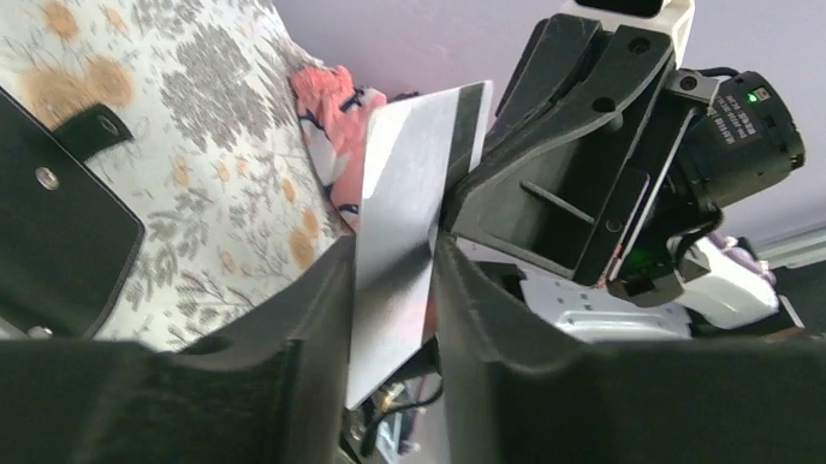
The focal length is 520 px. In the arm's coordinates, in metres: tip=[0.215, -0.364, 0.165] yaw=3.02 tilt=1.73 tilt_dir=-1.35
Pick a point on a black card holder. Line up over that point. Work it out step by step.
Black card holder: at (10, 220)
Going straight down, the gripper lands at: (396, 245)
Error right in the picture ≈ -0.047 m
Error up in the picture ≈ 0.040 m
Picture right, in the arm's axes = (cos(yaw), sin(yaw)) = (cos(3.02), sin(3.02)) = (-0.993, 0.121)
Picture up, in the arm's axes = (-sin(yaw), cos(yaw)) = (-0.121, -0.993)
Move = error right * picture right + error up * picture up = -0.047 * (-0.993, 0.121) + 0.040 * (-0.121, -0.993) = (0.042, -0.045) m
New position = tip + move = (0.215, -0.364) + (0.042, -0.045) = (0.257, -0.409) m
Distance to move = sqrt(0.042^2 + (-0.045)^2) = 0.062 m
Lined up to begin with (within 0.02 m)? 0.062 >= 0.02, so no
